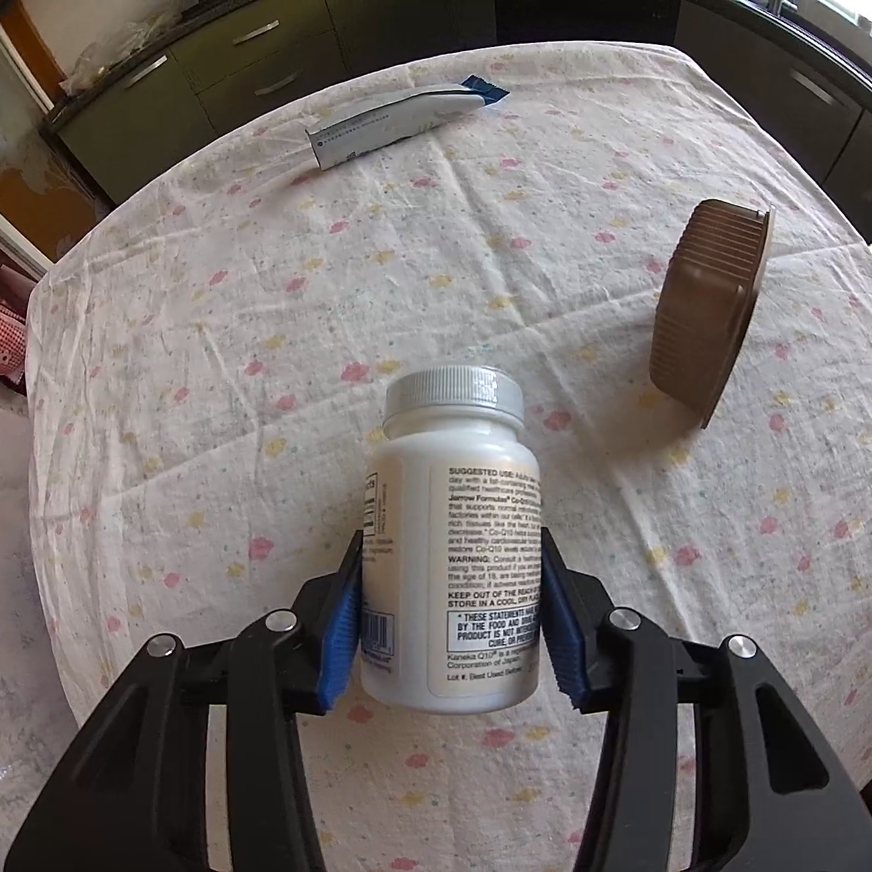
Question: is the brown plastic tray @ (707, 316) closer to the camera than the crushed white tube or farther? one word please
Answer: closer

Question: Across the image, toward the brown plastic tray @ (707, 316), which way does the crushed white tube need to go? Left or right?
Answer: right

Question: Which side of the brown plastic tray @ (707, 316) is the white supplement bottle on in the image, left or right?
Answer: left

